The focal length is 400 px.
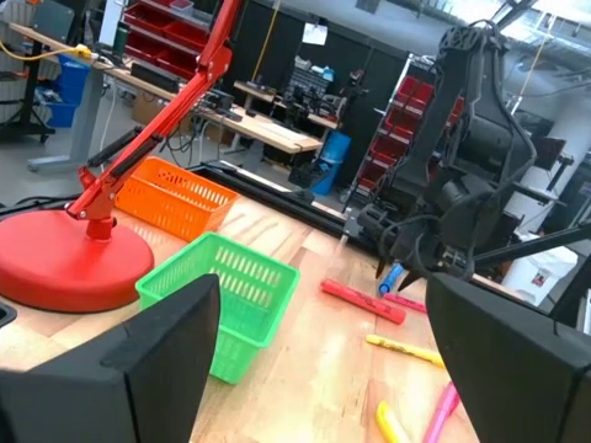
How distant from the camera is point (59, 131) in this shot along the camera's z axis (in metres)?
3.368

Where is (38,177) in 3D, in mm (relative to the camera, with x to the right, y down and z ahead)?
(-1642, -279, 2515)

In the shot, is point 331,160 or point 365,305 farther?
point 331,160

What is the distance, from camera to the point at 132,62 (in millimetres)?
2387

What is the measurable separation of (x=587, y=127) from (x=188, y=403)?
5436 millimetres

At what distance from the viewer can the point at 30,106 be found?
2825 mm

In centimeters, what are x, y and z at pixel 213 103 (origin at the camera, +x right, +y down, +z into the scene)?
(-44.4, -63.6, 215.8)

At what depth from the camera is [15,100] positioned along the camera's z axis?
8.931 ft

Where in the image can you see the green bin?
(223, 295)

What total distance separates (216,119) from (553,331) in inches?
83.49

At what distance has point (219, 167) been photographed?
2.780 ft

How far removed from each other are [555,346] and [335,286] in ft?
1.594

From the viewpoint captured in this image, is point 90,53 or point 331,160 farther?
point 331,160

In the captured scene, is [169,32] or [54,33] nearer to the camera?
[54,33]

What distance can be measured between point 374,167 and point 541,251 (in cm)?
440.3

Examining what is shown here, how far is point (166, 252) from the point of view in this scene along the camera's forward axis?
0.487 meters

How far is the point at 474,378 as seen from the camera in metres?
0.085

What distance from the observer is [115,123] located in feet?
10.884
